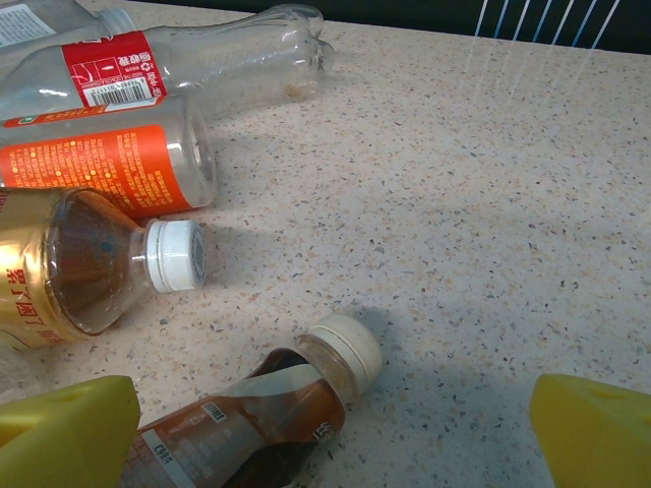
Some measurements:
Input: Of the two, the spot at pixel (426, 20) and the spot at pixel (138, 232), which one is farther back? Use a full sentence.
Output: Of the spot at pixel (426, 20) and the spot at pixel (138, 232), the one with the larger depth is the spot at pixel (426, 20).
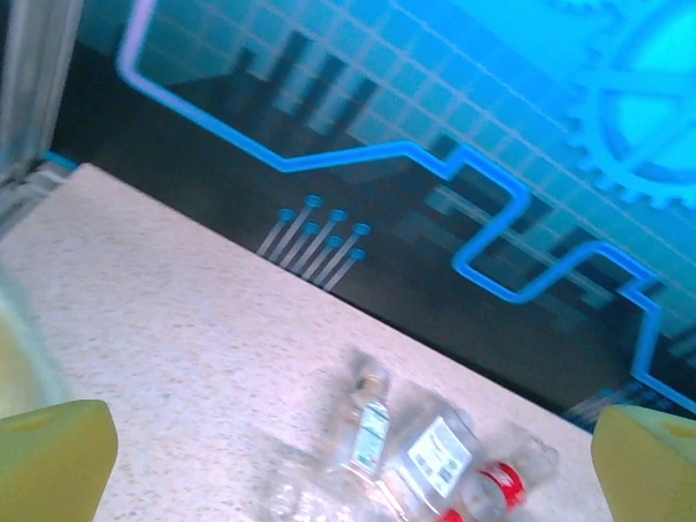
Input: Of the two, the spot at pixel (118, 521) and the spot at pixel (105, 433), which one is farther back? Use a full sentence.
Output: Of the spot at pixel (118, 521) and the spot at pixel (105, 433), the one with the larger depth is the spot at pixel (118, 521).
